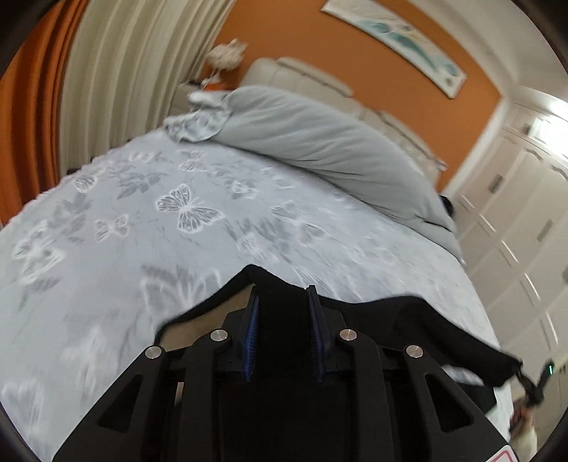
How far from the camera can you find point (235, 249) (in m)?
0.371

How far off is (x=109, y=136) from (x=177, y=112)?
0.717m

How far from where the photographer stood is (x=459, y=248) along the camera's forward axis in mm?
1129

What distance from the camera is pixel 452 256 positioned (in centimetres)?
110.3

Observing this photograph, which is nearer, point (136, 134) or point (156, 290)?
point (156, 290)

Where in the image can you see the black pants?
(408, 320)

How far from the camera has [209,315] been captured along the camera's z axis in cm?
15.2

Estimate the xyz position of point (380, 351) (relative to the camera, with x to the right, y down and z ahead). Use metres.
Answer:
(0.036, 0.042, 0.069)

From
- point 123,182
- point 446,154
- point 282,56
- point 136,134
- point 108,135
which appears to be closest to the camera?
point 123,182

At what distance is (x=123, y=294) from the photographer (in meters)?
0.218

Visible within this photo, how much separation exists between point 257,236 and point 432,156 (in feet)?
7.196

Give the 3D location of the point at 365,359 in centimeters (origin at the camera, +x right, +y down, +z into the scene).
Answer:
(2.7, 4.0, 6.2)

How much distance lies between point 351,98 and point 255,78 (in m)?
0.788

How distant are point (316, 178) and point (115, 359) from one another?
81.8 centimetres

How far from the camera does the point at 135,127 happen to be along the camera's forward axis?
1.115 meters

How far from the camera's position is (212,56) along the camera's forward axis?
1.238 metres

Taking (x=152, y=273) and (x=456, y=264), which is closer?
(x=152, y=273)

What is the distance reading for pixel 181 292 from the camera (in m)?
0.267
